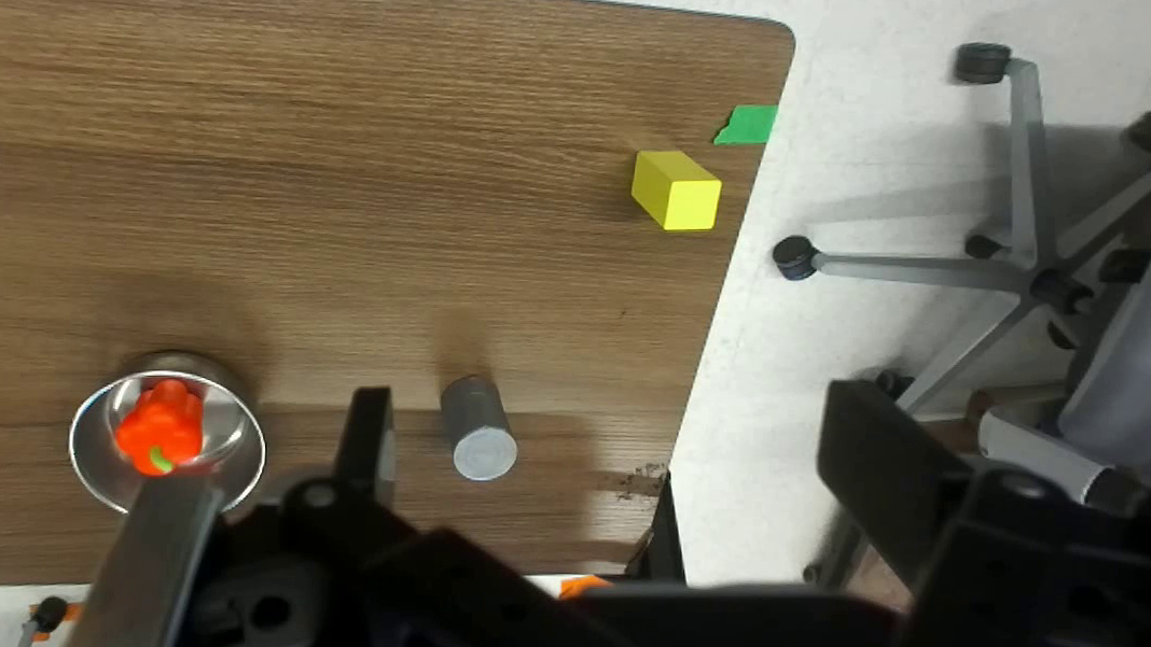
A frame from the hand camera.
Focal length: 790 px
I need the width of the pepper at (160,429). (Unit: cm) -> about 5.4 cm
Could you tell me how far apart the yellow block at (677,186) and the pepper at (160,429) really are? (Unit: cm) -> about 34.4 cm
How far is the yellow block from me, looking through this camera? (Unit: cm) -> about 46.0 cm
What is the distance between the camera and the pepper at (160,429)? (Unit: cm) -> about 48.6 cm
